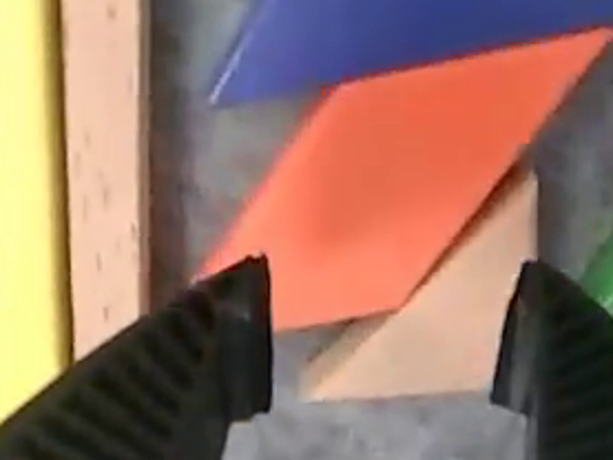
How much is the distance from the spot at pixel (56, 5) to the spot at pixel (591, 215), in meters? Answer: 0.077 m
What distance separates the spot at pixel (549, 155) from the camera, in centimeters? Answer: 13.4 cm
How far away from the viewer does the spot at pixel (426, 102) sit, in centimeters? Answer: 12.2 cm
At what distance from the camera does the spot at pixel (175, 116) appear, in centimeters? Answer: 13.3 cm
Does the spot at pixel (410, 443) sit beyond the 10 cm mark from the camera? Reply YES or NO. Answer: YES
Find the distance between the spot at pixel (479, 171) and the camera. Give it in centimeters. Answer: 12.7 cm
